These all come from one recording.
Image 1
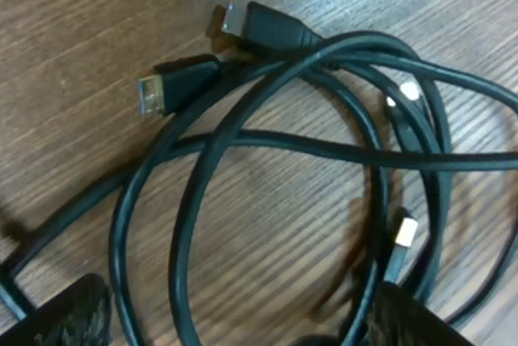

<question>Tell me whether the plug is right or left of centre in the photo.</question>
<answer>left</answer>
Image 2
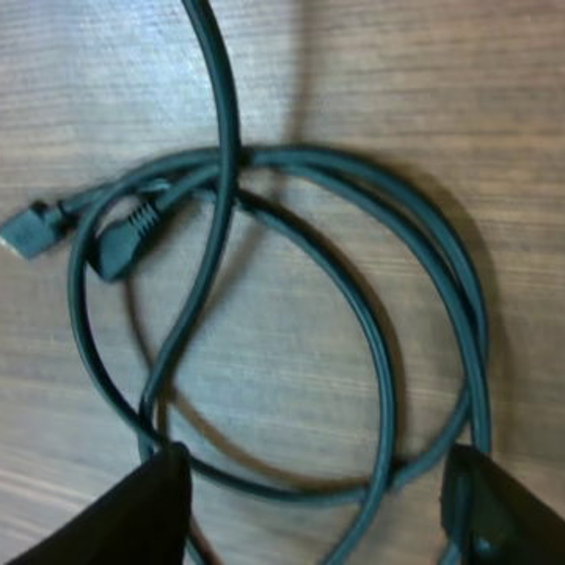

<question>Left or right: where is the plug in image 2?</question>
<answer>left</answer>
